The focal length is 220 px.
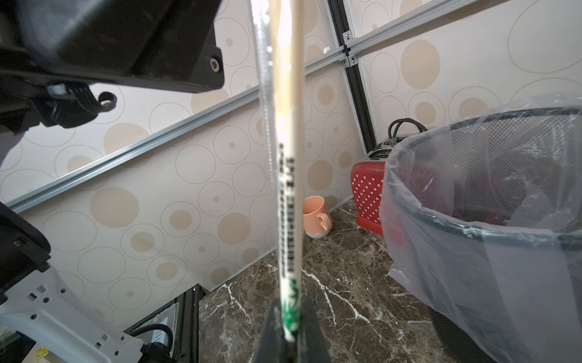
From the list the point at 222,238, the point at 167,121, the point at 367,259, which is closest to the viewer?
the point at 367,259

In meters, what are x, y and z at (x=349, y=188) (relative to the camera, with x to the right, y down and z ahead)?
(0.224, 0.026, 0.841)

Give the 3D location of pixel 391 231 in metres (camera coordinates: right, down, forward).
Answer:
(0.133, 0.062, 0.291)

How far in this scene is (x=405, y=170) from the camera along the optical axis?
0.997 ft

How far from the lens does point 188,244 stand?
26.26 inches

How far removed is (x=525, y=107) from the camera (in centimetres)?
28.2

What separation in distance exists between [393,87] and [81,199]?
0.86 m

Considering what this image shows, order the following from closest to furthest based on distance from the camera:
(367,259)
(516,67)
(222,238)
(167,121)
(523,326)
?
1. (523,326)
2. (516,67)
3. (367,259)
4. (167,121)
5. (222,238)

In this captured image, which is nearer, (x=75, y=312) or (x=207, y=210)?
(x=75, y=312)

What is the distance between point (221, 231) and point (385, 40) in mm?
684

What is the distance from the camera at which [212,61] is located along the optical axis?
115 millimetres

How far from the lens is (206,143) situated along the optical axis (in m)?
0.62

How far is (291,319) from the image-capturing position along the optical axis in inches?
2.71

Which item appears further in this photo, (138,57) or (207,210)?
(207,210)

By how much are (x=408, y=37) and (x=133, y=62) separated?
62.1cm

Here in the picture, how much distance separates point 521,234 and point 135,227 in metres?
0.74

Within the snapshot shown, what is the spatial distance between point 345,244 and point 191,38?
585 millimetres

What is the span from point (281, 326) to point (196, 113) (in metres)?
0.59

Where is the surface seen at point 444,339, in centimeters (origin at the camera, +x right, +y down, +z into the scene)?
(23.7, 22.9, 33.7)

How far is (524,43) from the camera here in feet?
1.18

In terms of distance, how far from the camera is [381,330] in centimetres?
38.9

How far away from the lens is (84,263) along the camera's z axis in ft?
1.90

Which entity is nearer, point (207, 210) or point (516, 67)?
point (516, 67)
